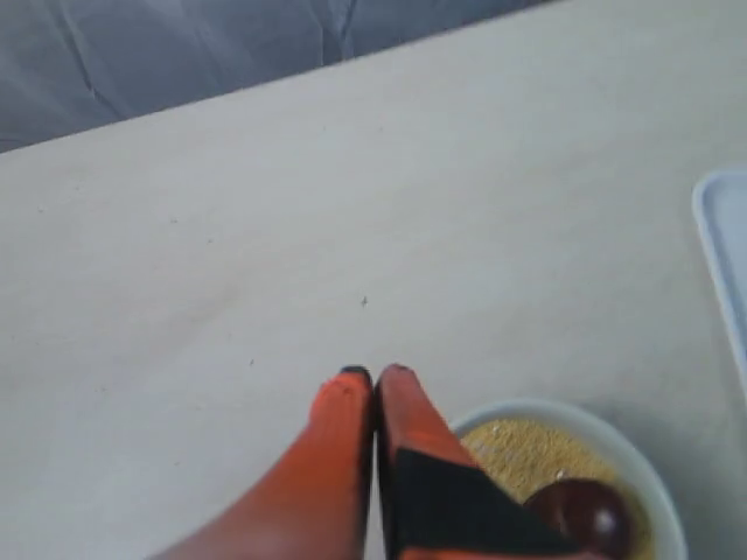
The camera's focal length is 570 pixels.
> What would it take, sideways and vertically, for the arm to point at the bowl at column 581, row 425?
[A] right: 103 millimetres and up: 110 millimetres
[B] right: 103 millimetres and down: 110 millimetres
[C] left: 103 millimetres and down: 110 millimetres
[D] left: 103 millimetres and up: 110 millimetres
[B] right: 103 millimetres and down: 110 millimetres
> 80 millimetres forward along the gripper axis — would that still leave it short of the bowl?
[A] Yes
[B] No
[A] Yes
